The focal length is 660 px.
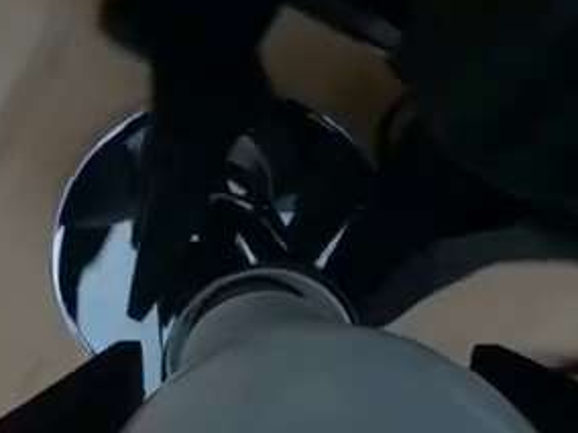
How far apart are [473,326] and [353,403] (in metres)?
0.168

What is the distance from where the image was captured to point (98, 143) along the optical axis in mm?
192

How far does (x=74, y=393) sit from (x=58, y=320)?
0.415 feet

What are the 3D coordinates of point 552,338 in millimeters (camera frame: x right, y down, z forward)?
(90, 42, 232)

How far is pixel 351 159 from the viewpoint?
19.0 cm

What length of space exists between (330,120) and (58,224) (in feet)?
0.283

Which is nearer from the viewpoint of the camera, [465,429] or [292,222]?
[465,429]

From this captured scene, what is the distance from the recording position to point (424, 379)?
72 millimetres

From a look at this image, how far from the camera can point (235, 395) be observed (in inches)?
2.74

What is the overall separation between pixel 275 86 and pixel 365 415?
0.143 m

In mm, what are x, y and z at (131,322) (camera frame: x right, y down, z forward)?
(-48, 32, 196)

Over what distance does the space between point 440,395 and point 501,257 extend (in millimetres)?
86

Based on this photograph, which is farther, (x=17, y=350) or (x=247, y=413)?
(x=17, y=350)

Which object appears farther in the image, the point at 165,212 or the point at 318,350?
the point at 165,212

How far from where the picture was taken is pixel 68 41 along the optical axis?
18.5cm

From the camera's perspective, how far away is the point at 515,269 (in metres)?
0.224

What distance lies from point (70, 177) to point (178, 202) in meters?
0.069

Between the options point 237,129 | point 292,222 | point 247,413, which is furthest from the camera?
point 292,222

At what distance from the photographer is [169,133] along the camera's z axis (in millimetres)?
126

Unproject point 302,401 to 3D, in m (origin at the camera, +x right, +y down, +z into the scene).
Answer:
(0.001, 0.019, 0.068)

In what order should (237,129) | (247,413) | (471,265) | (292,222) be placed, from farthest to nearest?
(292,222), (471,265), (237,129), (247,413)

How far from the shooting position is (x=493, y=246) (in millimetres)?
147

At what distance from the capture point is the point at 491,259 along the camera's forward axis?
15.0cm
